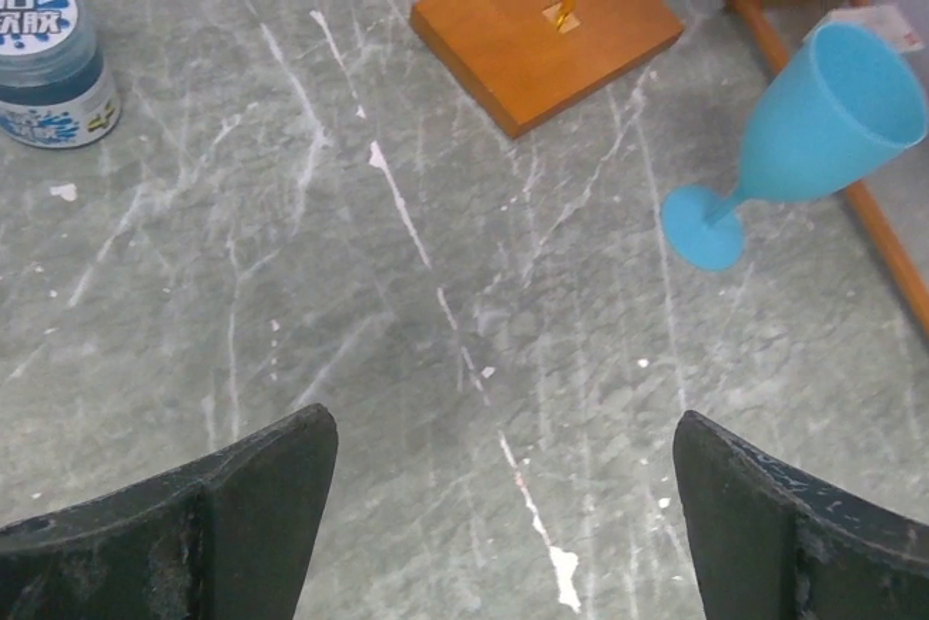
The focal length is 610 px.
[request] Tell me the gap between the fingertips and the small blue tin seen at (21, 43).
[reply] 31.5 cm
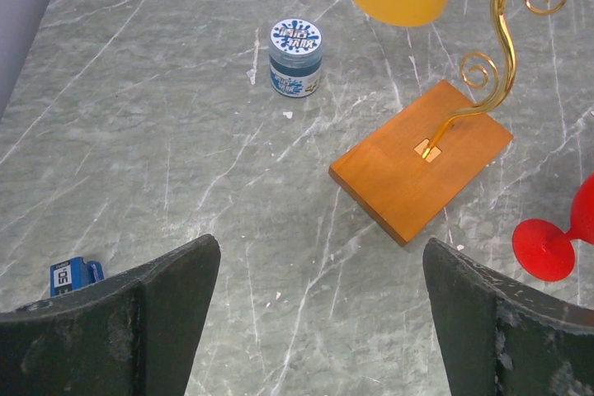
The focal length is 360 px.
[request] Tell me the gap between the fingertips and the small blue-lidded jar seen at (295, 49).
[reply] 31.4 cm
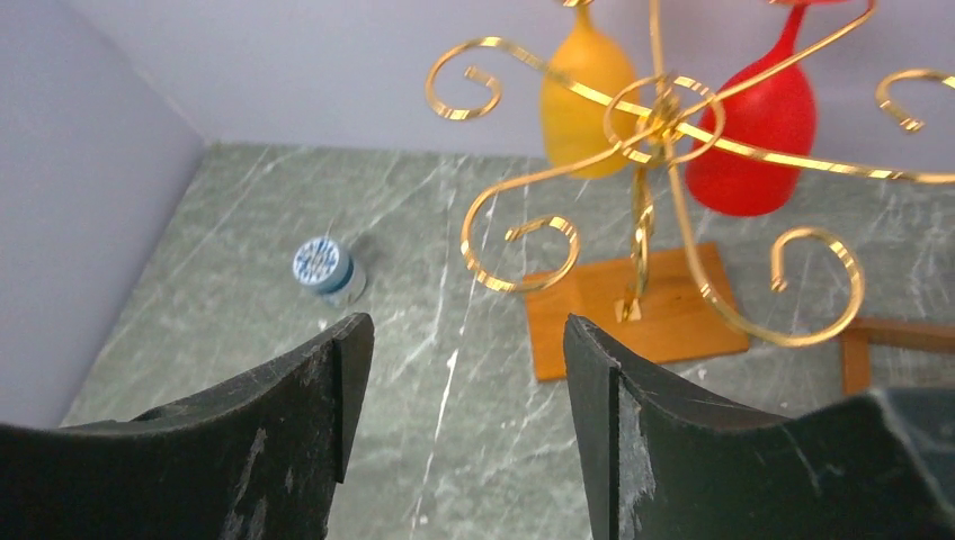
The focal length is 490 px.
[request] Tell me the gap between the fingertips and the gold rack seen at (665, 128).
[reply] 16.1 cm
